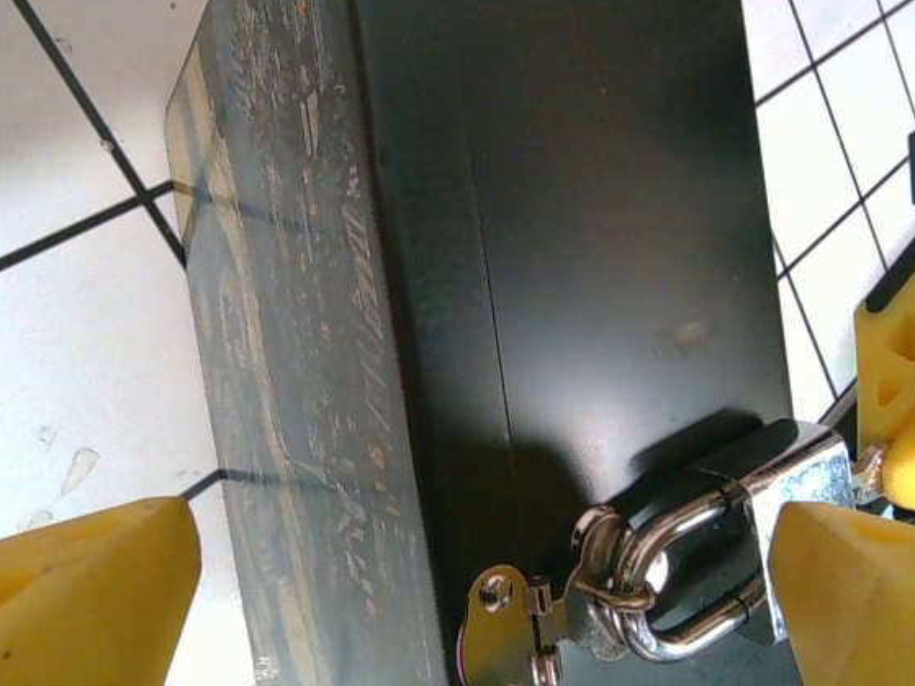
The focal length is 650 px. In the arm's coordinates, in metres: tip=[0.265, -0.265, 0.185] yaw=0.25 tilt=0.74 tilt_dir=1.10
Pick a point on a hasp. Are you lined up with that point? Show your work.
Hasp: at (503, 621)
Spot straight below the gripper: (484, 532)
Error right in the picture ≈ 0.001 m
Error up in the picture ≈ -0.012 m
Picture right, in the arm's axes = (cos(yaw), sin(yaw)) = (cos(0.25), sin(0.25)) = (0.969, 0.247)
Picture up, in the arm's axes = (-sin(yaw), cos(yaw)) = (-0.247, 0.969)
Move = error right × picture right + error up × picture up = 0.001 × (0.969, 0.247) + (-0.012) × (-0.247, 0.969) = (0.004, -0.011) m
New position = tip + move = (0.265, -0.265) + (0.004, -0.011) = (0.269, -0.276) m
Length of the move = √(0.004² + (-0.011)²) = 0.012 m
Lined up (within 0.02 m)? 0.012 < 0.02, so yes
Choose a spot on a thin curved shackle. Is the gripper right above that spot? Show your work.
Thin curved shackle: at (683, 596)
Spot straight below the gripper: (484, 532)
Error right in the picture ≈ 0.031 m
Error up in the picture ≈ -0.013 m
Picture right, in the arm's axes = (cos(yaw), sin(yaw)) = (cos(0.25), sin(0.25)) = (0.969, 0.247)
Picture up, in the arm's axes = (-sin(yaw), cos(yaw)) = (-0.247, 0.969)
Move = error right × picture right + error up × picture up = 0.031 × (0.969, 0.247) + (-0.013) × (-0.247, 0.969) = (0.033, -0.005) m
New position = tip + move = (0.265, -0.265) + (0.033, -0.005) = (0.298, -0.270) m
Length of the move = √(0.033² + (-0.005)²) = 0.033 m
Lined up (within 0.02 m)? 0.033 ≥ 0.02, so no
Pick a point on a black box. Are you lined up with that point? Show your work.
Black box: at (576, 146)
Spot straight below the gripper: (484, 532)
Error right in the picture ≈ 0.014 m
Error up in the picture ≈ 0.057 m
Picture right, in the arm's axes = (cos(yaw), sin(yaw)) = (cos(0.25), sin(0.25)) = (0.969, 0.247)
Picture up, in the arm's axes = (-sin(yaw), cos(yaw)) = (-0.247, 0.969)
Move = error right × picture right + error up × picture up = 0.014 × (0.969, 0.247) + 0.057 × (-0.247, 0.969) = (-0.001, 0.059) m
New position = tip + move = (0.265, -0.265) + (-0.001, 0.059) = (0.264, -0.206) m
Length of the move = √((-0.001)² + 0.059²) = 0.059 m
Lined up (within 0.02 m)? 0.059 ≥ 0.02, so no
